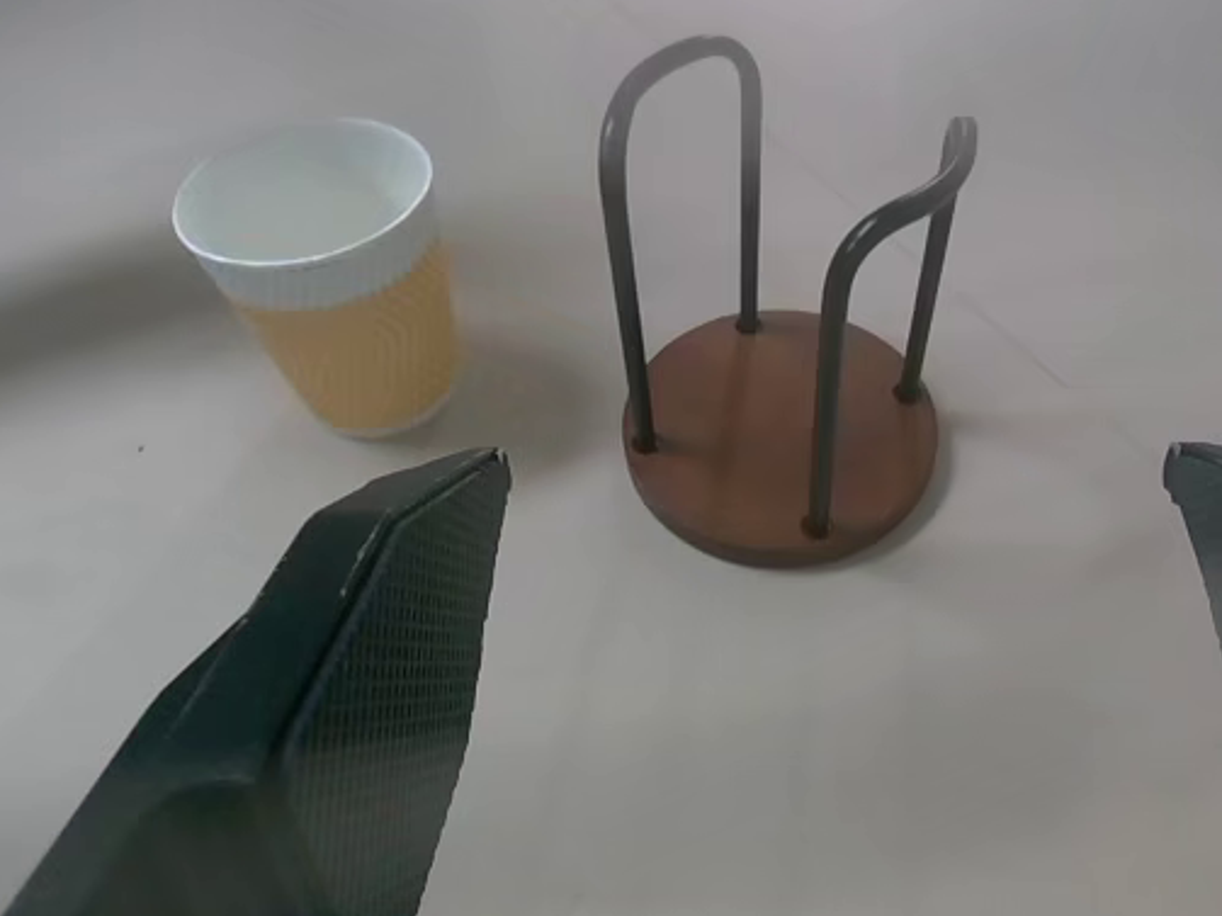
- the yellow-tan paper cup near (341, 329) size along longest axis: 10 cm.
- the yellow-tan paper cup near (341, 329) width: 6 cm.
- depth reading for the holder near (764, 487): 30 cm.
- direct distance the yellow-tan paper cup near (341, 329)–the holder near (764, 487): 14 cm.
